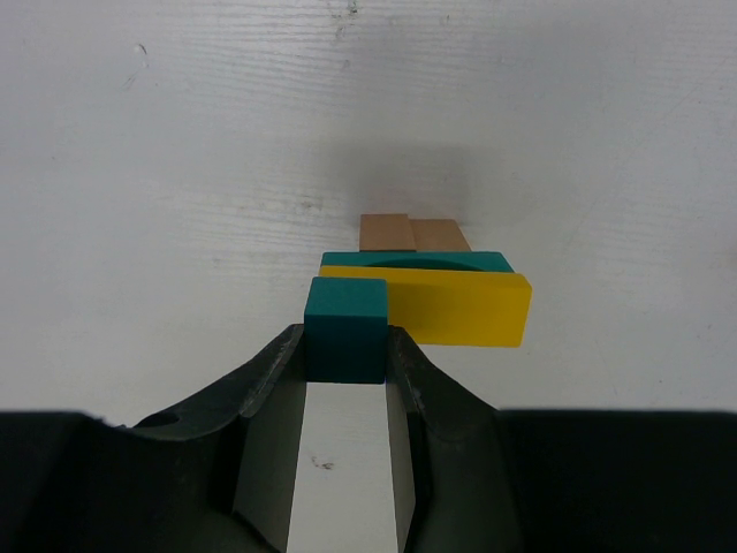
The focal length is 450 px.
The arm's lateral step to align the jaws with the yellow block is 35 mm right.
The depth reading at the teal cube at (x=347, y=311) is 133 mm.
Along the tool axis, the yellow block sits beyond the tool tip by 11 mm.
